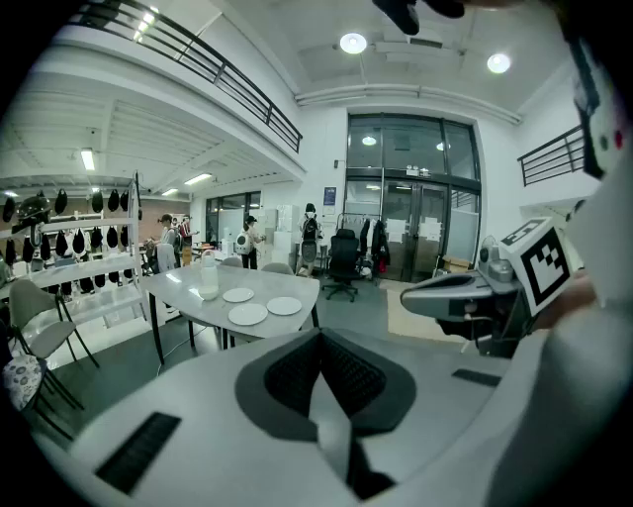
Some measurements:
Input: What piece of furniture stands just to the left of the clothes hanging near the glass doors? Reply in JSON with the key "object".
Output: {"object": "black office chair"}
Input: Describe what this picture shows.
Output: A wide-angle view of a bright, high-ceilinged workspace with a table set with dishes, people in the background, tall glass doors and parts of a robot in the foreground.
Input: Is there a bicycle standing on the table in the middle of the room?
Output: No, there isn't.
Input: How far is the plates at (246, 315) from where the picture was taken? Use a full sentence.
Output: Seen from the camera, the plates at (246, 315) lie at a depth of 0.53 metres.
Input: What's the distance from my viewpoint to the spot at pixel (352, 320)? Use a full sentence.
Output: The estimated depth of the spot at pixel (352, 320) from the camera is 1.74 metres.
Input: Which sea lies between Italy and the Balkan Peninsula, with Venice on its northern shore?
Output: The Adriatic Sea lies between Italy and the Balkan Peninsula.
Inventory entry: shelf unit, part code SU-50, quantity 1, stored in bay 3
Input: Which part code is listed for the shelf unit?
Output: The part code listed for the shelf unit is SU-50.
